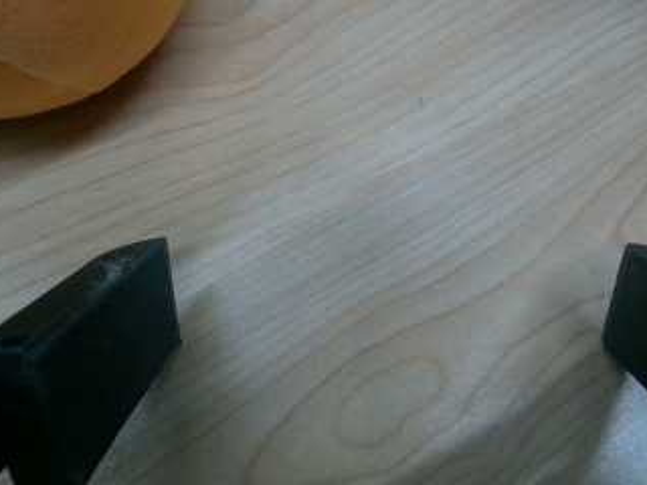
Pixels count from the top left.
**Question:** is the surface at <288, 239> further away than 8 inches from cam
(yes/no)
**Answer:** no

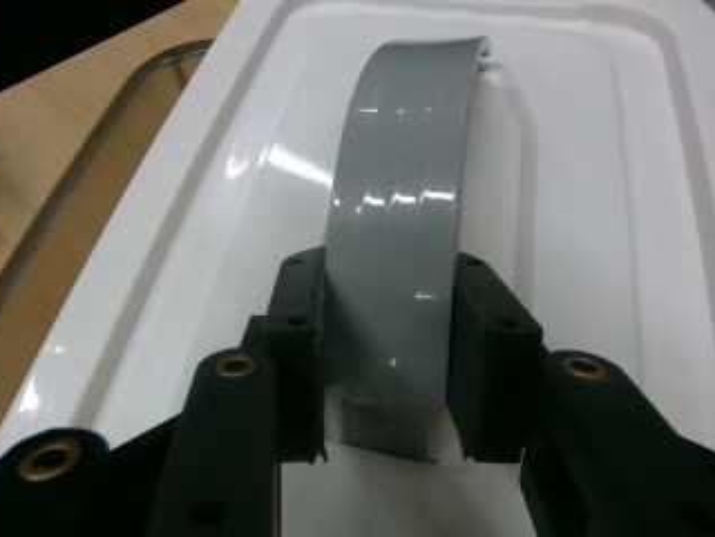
**Question:** is the surface at <48, 184> further away than 6 inches from cam
(yes/no)
**Answer:** yes

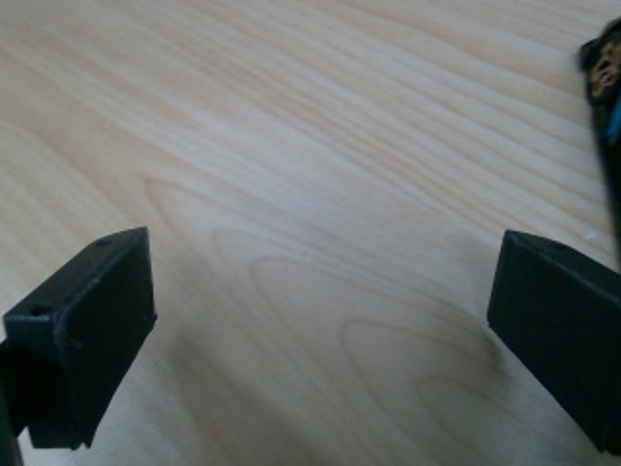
**Question:** is the surface at <358, 323> further away than 7.1 inches from cam
(yes/no)
**Answer:** no

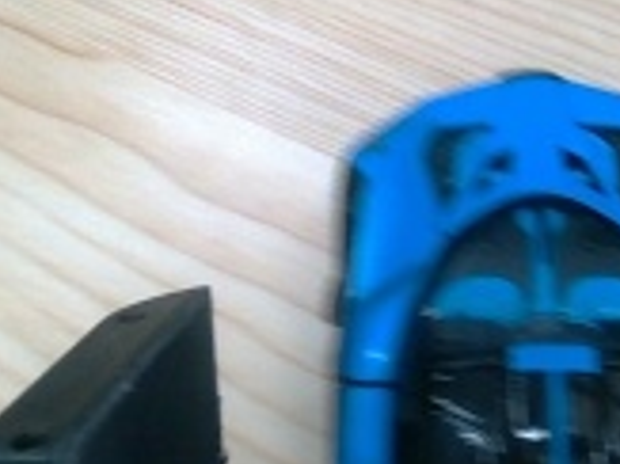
**Question:** is the surface at <614, 328> further away than 3 inches from cam
(yes/no)
**Answer:** yes

